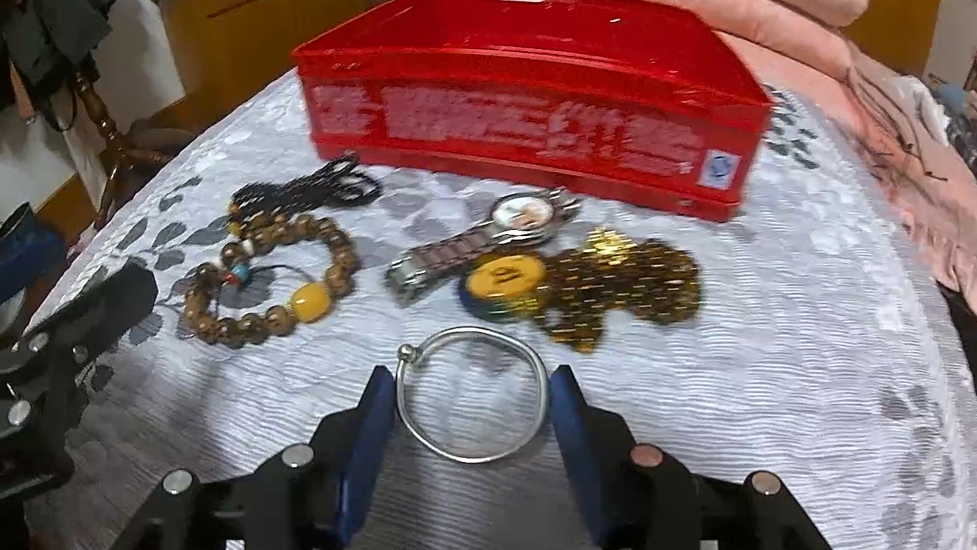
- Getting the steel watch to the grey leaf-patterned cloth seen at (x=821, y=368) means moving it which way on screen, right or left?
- Right
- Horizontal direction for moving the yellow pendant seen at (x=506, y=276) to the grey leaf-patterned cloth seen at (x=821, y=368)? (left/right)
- Right
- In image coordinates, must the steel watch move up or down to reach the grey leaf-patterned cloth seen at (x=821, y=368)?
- Down
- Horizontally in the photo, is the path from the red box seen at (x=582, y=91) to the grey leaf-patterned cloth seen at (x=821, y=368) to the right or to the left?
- Right
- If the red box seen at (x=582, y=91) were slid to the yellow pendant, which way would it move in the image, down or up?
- Down
